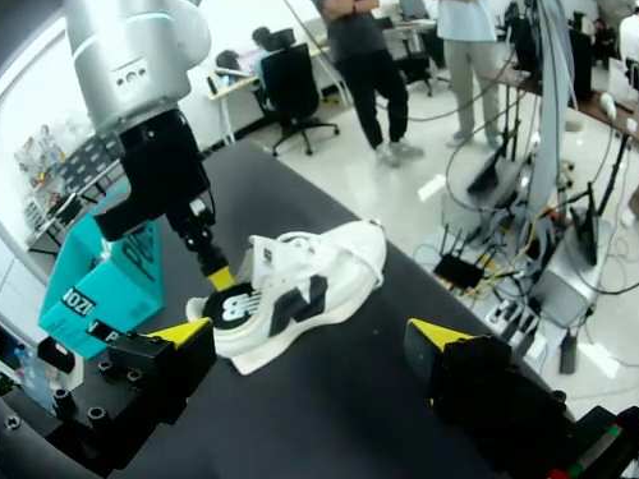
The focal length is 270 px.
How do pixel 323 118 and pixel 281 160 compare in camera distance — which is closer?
pixel 281 160

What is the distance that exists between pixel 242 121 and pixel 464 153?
2.55m

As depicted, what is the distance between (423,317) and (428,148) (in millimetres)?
1852

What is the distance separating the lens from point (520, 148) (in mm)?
1498

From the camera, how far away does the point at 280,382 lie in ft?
1.03

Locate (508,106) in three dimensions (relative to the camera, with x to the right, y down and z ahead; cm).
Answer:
(86.4, -57.9, 89.1)

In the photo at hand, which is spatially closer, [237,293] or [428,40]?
[237,293]

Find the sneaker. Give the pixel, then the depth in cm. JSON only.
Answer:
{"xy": [292, 289], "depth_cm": 30.8}

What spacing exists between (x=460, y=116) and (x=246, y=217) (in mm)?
1804

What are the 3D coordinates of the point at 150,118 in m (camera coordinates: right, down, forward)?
(-0.132, -0.093, 0.165)

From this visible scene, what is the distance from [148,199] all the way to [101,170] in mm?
2886

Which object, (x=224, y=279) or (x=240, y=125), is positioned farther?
(x=240, y=125)

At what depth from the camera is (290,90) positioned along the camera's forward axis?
194.0cm

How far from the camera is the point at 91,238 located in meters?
0.63

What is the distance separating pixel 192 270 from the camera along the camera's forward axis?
1.692 ft

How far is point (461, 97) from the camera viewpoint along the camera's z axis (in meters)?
1.49

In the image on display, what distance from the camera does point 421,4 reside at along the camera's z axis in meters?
2.89

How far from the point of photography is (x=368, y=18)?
1166 millimetres
